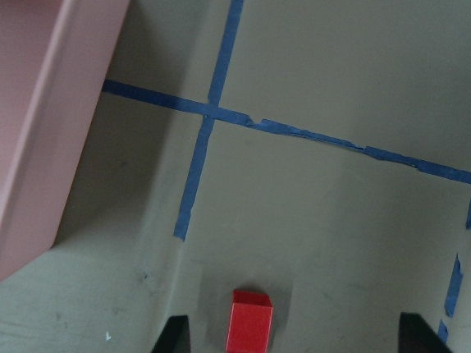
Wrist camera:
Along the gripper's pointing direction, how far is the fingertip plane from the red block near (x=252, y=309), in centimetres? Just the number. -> 12.5
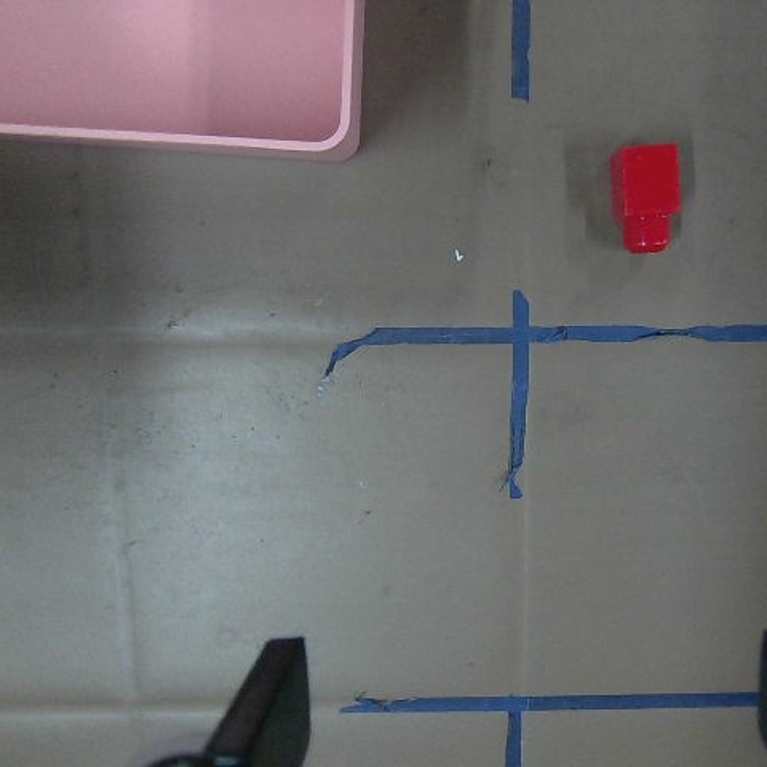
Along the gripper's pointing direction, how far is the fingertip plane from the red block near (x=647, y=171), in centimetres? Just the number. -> 25.9
